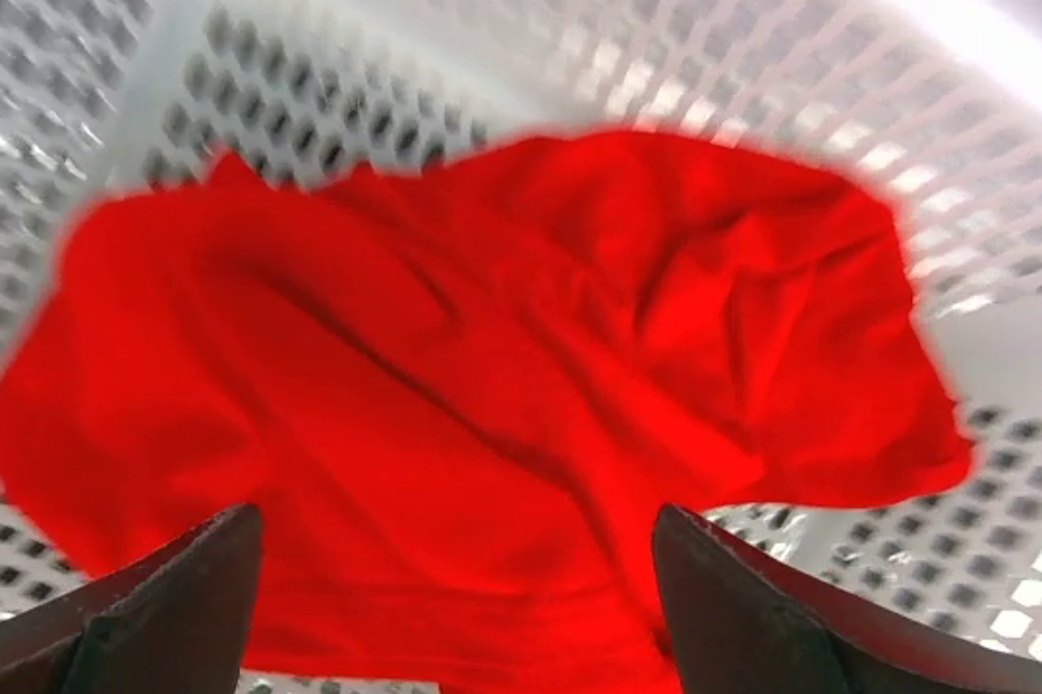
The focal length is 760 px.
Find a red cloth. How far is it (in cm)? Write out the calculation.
Pixel: (463, 370)
Edge pixels: (335, 673), (646, 134)
Apparent span = sqrt((646 - 335)^2 + (673 - 134)^2) = 622 px
Physical span ≈ 19.2 cm
Depth = focal length * physical span / apparent span = 760 * 19.2 / 622 = 23.5 cm
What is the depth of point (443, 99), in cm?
23.5
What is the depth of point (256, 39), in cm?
22.9
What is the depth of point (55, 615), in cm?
9.3
